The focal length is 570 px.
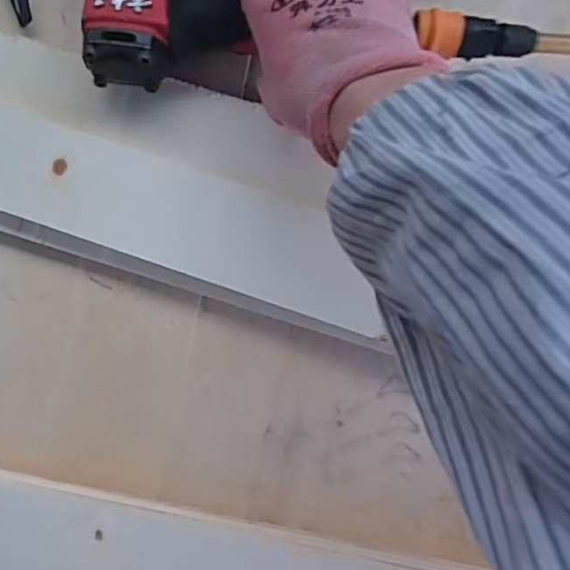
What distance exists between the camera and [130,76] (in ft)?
1.061

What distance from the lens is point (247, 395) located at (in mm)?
379

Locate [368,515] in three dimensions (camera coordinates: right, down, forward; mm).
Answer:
(49, 146, 382)

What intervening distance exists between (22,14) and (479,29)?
0.273 m

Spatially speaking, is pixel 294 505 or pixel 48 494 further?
pixel 294 505

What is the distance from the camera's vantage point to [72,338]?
0.364 metres

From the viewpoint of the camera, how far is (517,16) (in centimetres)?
38.6

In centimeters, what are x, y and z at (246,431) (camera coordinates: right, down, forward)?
(-2.8, 9.6, 38.0)

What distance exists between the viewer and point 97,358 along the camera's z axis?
0.366 m

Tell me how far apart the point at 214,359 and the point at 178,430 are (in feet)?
0.177

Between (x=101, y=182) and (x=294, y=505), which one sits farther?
(x=294, y=505)

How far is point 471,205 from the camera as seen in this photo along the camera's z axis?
0.177 meters

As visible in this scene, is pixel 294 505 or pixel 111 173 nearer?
pixel 111 173

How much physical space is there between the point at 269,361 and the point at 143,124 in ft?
0.559

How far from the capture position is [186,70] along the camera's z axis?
0.328 meters

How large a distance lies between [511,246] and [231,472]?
0.887 feet

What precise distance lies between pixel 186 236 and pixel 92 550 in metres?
0.207

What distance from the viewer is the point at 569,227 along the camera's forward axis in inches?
6.41

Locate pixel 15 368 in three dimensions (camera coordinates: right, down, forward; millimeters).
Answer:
(-183, 56, 364)

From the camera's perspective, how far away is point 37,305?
1.183 ft

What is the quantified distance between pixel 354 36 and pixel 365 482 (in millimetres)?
265
